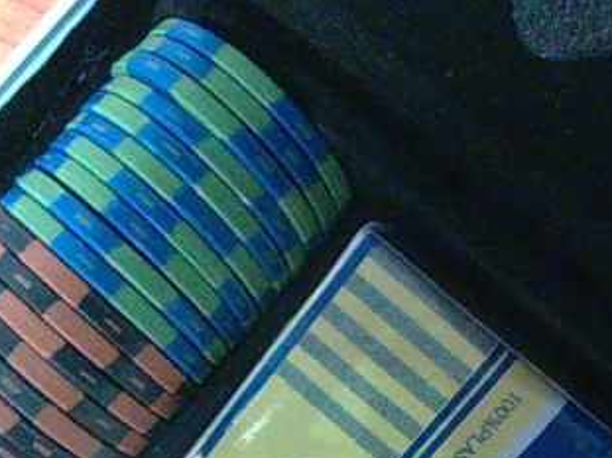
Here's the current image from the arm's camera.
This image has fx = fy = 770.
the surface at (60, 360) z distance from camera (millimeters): 102
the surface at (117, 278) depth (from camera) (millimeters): 103
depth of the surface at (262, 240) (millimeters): 105
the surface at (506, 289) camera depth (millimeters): 100
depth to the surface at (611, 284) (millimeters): 97
